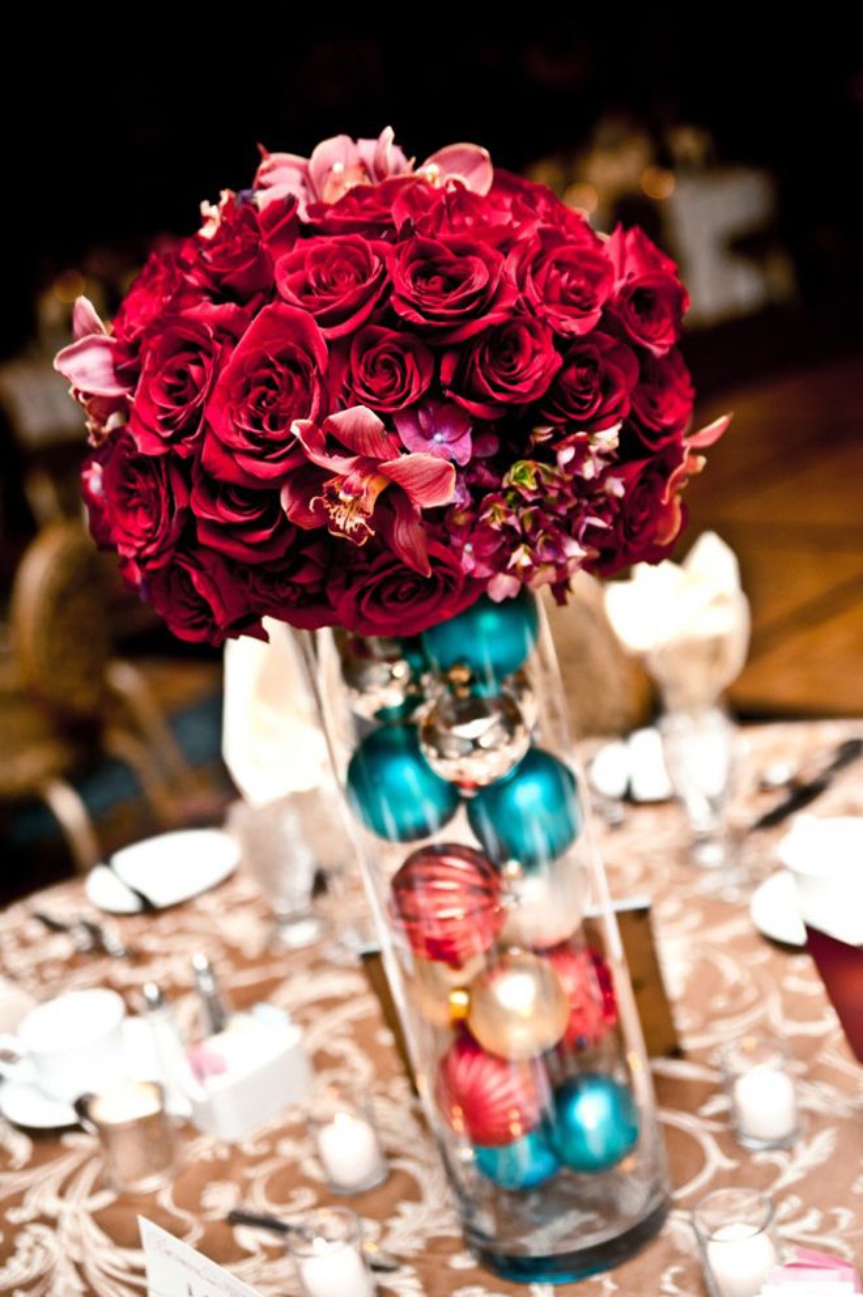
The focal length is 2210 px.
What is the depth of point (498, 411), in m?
1.332
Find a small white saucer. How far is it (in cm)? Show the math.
Position in the image: (164, 870)
Edges: (86, 894), (238, 846)
Span in pixels = √((238 - 86)² + (894 - 846)²) = 159 px
True span ≈ 16.2 cm
Distance = focal length × true span / span in pixels = 2210 × 16.2 / 159 = 225.2 cm
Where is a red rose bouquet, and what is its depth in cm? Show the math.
Position in the image: (385, 400)
Edges: (92, 437), (677, 358)
Span in pixels = √((677 - 92)² + (437 - 358)²) = 590 px
True span ≈ 36.2 cm
Distance = focal length × true span / span in pixels = 2210 × 36.2 / 590 = 135.6 cm
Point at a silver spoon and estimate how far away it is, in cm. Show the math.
Position in the image: (287, 1228)
Edges: (229, 1212), (400, 1264)
Span in pixels = √((400 - 229)² + (1264 - 1212)²) = 179 px
True span ≈ 12.4 cm
Distance = focal length × true span / span in pixels = 2210 × 12.4 / 179 = 153.1 cm
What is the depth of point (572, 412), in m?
1.346
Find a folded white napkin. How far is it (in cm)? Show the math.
Position in the image: (270, 718)
Edges: (264, 619), (277, 798)
Span in pixels = √((277 - 264)² + (798 - 619)²) = 179 px
True span ≈ 15.5 cm
Distance = focal length × true span / span in pixels = 2210 × 15.5 / 179 = 191.4 cm
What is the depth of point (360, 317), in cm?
131.9
